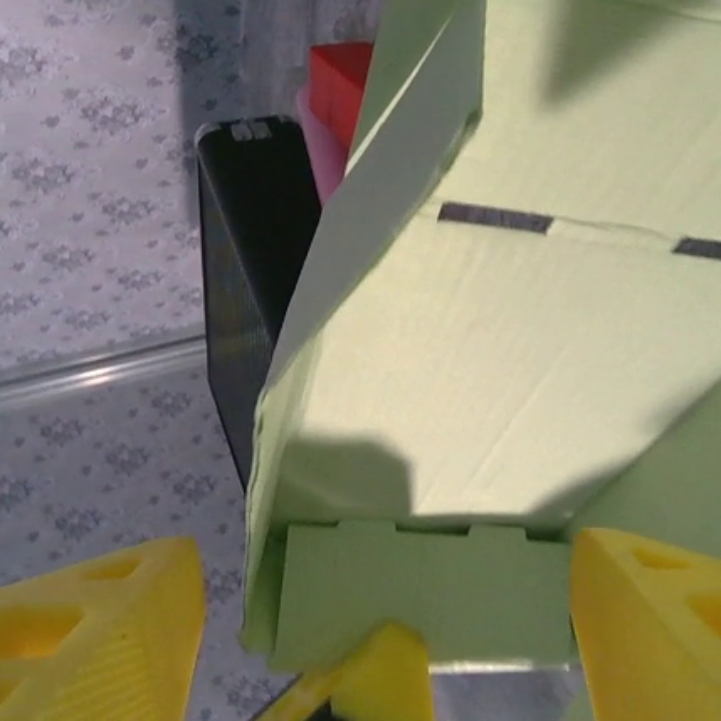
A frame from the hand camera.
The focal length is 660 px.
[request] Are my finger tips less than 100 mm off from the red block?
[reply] Nope
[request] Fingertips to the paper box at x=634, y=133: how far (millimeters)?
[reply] About 82 mm
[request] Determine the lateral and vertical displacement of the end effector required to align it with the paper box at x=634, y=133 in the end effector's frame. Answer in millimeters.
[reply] 43 mm to the right, then 53 mm up
